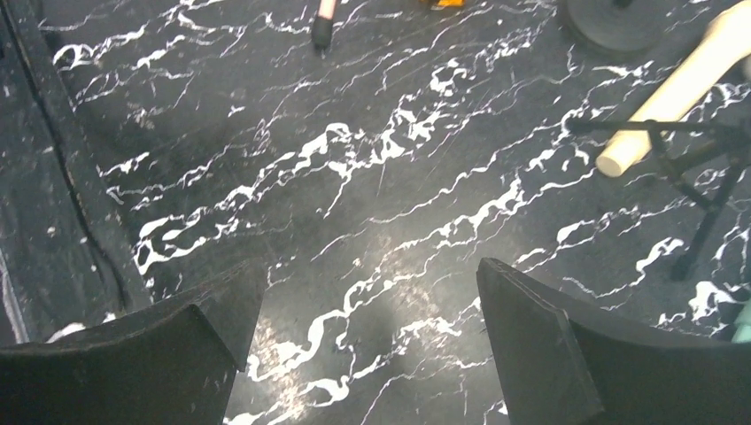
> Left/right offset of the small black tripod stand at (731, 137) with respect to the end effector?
Probably 10.4 in to the right.
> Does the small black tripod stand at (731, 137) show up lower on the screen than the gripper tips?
No.
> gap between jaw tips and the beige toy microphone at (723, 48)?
approx 16.8 in
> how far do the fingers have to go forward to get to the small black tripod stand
Roughly 5.5 in ahead of the tips.
